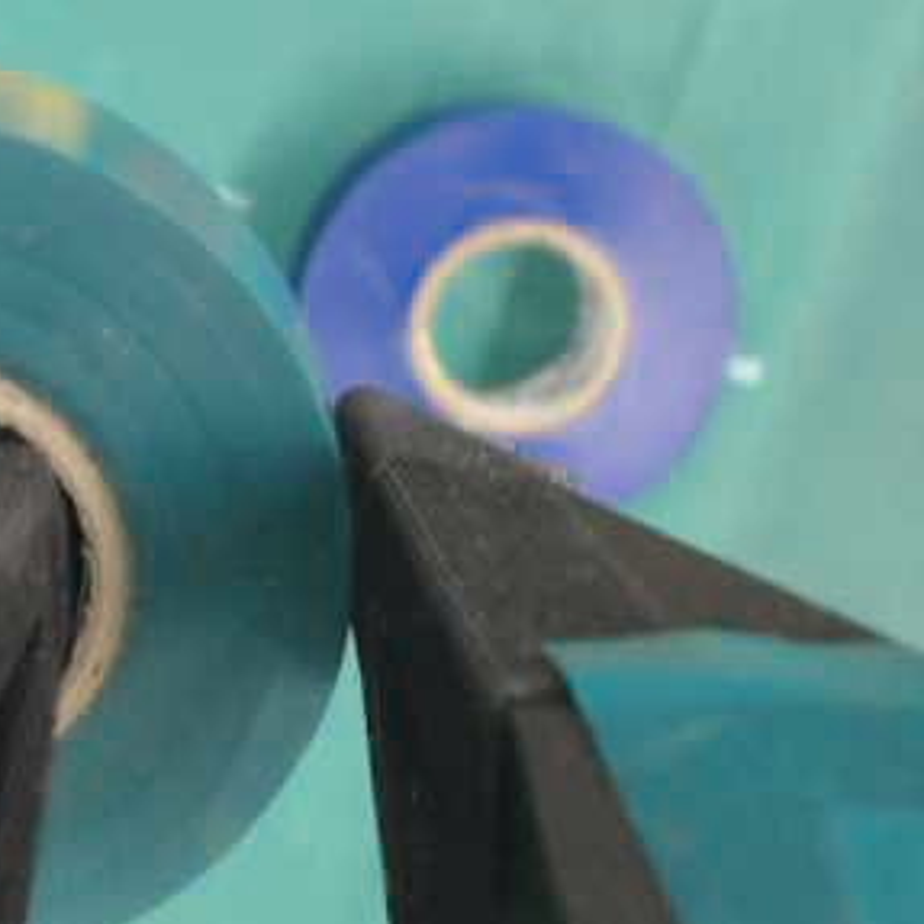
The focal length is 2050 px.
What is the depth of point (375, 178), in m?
0.342
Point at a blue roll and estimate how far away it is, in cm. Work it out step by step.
Pixel: (487, 178)
Edges: (330, 202), (727, 362)
Apparent size = √((727 - 330)² + (362 - 202)²) = 428 px
Physical size ≈ 7.5 cm
Distance from the camera = focal length × physical size / apparent size = 2050 × 7.5 / 428 = 35.9 cm
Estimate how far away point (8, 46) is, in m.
0.349
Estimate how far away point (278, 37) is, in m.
0.352
